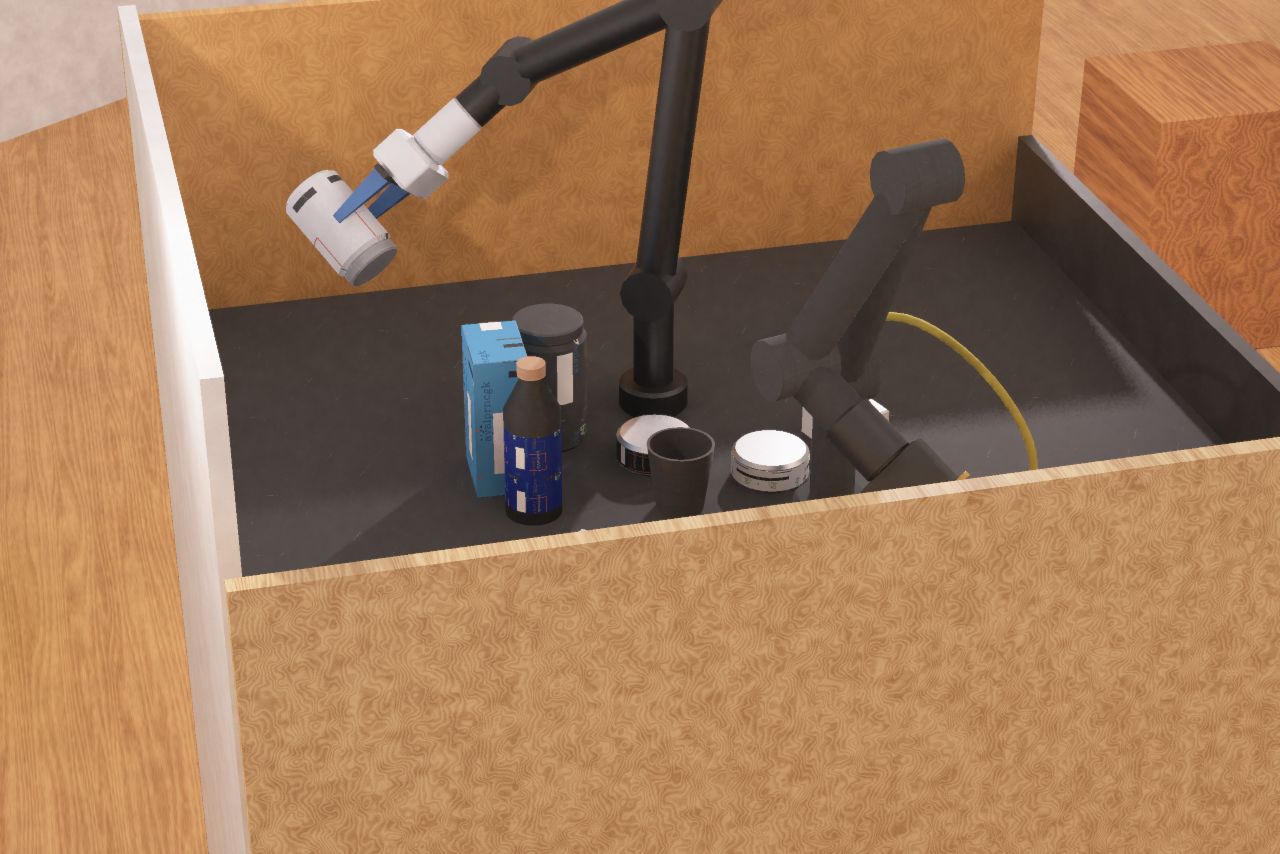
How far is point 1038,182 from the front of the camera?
3.157 m

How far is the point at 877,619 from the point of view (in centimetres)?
220.0

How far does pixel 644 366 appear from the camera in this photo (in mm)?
2754

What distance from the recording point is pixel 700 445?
2.595m

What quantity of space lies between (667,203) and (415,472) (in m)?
0.405

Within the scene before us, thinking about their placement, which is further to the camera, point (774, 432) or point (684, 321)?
point (684, 321)

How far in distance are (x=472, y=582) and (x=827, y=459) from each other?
569 millimetres

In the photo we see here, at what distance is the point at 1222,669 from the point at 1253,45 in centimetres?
278.7

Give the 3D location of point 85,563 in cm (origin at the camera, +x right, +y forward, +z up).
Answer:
(-94.3, 412.4, -23.2)

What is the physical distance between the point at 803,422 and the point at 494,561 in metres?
0.751

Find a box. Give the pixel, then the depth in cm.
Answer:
(488, 398), 256.3 cm

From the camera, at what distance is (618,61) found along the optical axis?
300.7cm

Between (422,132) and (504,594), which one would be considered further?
(422,132)

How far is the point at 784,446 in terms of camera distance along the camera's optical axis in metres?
2.650

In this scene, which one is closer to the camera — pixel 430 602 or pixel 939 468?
pixel 430 602

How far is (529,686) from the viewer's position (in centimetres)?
213.6

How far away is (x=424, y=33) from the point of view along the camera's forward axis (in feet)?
9.594

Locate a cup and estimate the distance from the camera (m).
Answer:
(680, 470), 2.545 m

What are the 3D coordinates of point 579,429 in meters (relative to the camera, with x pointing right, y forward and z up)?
(-0.067, 2.702, -0.003)
